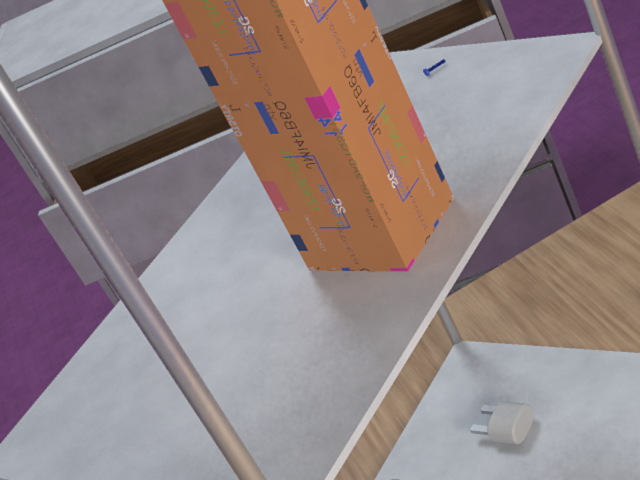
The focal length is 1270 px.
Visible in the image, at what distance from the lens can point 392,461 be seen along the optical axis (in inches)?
42.37

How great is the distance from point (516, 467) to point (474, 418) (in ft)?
0.246

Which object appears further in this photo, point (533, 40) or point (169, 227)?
point (169, 227)

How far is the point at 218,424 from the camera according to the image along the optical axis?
0.557 m

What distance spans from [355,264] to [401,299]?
0.155 ft

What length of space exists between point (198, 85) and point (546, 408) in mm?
1087

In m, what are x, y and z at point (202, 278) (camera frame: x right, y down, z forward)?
(-0.076, 0.025, 0.820)

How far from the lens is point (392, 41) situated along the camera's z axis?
7.218 feet

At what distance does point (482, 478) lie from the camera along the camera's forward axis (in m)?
1.018

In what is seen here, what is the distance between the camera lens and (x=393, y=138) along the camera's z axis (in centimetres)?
71.9

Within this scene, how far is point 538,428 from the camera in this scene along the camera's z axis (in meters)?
1.035

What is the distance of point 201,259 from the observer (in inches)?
33.04

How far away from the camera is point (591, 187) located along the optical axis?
260.0 cm

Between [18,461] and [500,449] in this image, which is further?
[500,449]

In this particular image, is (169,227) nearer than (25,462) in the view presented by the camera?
No

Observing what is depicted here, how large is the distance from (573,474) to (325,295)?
0.337 meters

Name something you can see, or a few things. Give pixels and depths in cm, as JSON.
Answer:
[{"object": "plug", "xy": [506, 422], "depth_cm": 102.4}]

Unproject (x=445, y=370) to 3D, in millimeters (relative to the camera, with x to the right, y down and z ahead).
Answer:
(112, 117, 1140)
